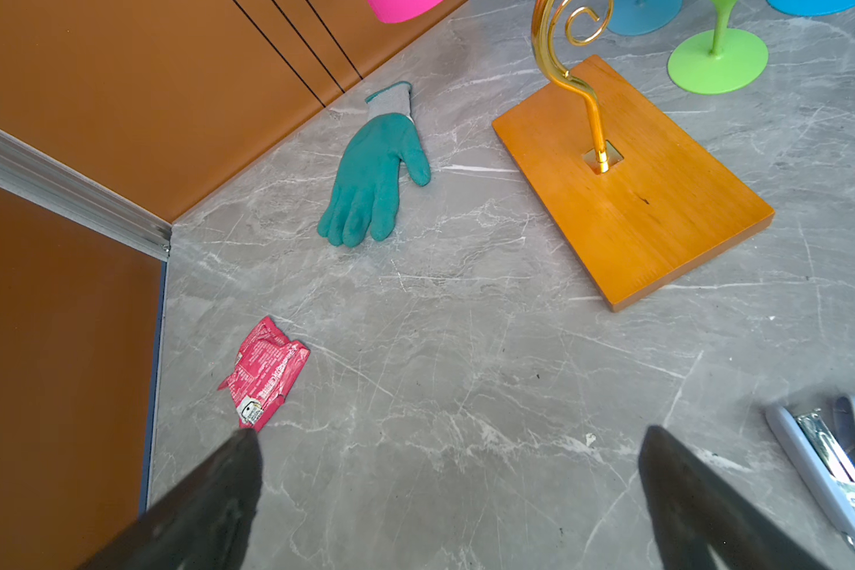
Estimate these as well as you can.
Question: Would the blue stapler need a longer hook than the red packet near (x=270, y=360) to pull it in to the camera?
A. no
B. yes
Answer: A

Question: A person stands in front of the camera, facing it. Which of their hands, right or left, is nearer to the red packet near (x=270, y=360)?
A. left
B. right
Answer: B

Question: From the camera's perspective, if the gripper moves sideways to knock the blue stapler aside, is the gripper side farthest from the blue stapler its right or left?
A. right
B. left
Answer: B

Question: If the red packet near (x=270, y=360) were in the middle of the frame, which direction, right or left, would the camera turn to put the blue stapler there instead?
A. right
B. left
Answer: A

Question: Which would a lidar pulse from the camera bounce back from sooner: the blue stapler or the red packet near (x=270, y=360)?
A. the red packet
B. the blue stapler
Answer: B

